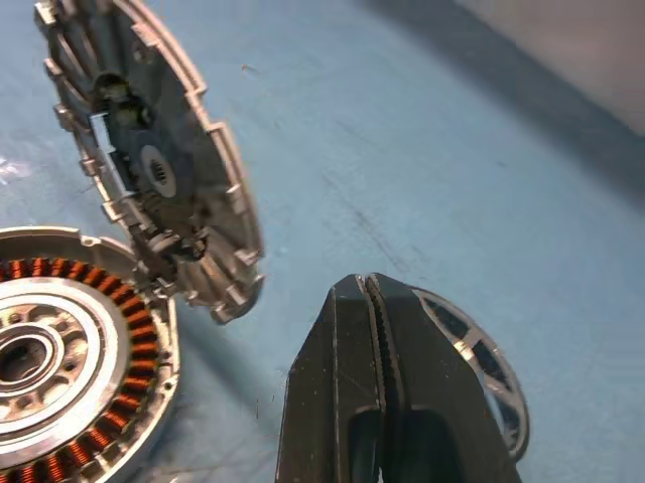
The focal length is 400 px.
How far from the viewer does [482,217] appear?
0.894 feet

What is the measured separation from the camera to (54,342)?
126mm

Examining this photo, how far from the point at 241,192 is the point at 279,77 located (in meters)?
0.233

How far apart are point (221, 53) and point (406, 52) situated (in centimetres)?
18.8

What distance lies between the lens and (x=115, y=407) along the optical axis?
0.122 m

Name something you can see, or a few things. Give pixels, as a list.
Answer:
- spoked rotor [482,372]

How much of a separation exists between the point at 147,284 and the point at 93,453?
0.055 metres

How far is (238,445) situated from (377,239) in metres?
0.130

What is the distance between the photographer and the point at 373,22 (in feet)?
1.286

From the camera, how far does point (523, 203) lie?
29.8 cm

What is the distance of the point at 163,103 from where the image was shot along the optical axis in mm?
89

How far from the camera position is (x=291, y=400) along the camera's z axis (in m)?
0.062

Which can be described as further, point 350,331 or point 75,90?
point 75,90

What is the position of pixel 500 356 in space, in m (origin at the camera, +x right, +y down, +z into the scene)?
(0.084, 0.053, 0.183)

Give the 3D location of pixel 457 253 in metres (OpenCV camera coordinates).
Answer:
(0.086, 0.007, 0.245)

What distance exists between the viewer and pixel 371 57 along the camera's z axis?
1.152 ft

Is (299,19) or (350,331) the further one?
(299,19)

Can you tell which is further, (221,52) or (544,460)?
(221,52)
